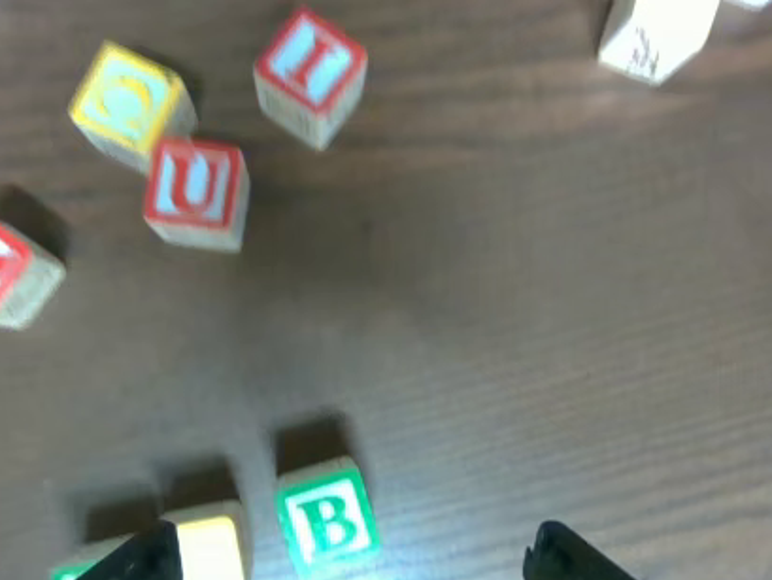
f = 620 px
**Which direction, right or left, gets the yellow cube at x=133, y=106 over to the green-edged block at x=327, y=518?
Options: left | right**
right

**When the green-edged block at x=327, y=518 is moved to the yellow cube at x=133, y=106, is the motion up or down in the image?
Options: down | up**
up

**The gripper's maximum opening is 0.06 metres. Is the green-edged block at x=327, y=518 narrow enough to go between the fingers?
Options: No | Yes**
Yes

